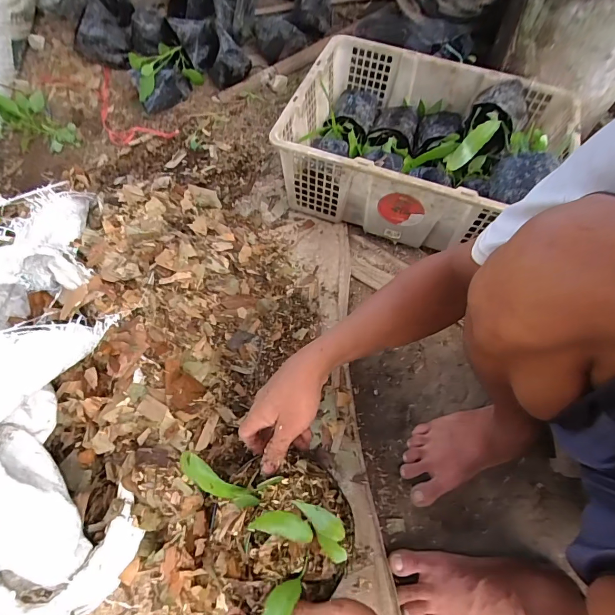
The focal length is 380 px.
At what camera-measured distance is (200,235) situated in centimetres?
66.2

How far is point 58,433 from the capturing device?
0.511 metres

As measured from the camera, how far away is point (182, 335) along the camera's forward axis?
591 millimetres

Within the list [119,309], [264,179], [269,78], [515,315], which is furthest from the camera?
[269,78]

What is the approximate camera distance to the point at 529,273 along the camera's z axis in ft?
0.751

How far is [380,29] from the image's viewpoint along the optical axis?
85.1 centimetres

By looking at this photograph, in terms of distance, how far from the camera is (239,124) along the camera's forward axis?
830 millimetres

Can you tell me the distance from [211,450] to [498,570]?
0.389 metres

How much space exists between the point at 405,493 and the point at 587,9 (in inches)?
30.71

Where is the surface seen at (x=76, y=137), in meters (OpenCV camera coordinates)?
(-0.520, -0.382, 0.843)

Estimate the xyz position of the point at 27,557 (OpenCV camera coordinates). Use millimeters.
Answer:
(-302, 270, 405)

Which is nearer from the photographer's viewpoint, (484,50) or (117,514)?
(117,514)

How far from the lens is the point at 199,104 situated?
857 mm

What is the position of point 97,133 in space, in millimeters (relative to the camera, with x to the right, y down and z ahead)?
(-478, -395, 852)

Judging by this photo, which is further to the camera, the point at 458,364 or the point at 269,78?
the point at 269,78

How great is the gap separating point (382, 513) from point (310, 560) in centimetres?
17.5

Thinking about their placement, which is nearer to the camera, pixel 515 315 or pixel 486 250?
pixel 515 315

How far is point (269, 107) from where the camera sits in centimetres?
85.2

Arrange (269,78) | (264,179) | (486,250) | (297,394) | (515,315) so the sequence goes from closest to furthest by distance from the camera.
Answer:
(515,315) → (486,250) → (297,394) → (264,179) → (269,78)

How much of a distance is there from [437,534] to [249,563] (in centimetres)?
28.3

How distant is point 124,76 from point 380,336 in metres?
0.889

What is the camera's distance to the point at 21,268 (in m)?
0.451

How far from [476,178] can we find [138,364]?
633 mm
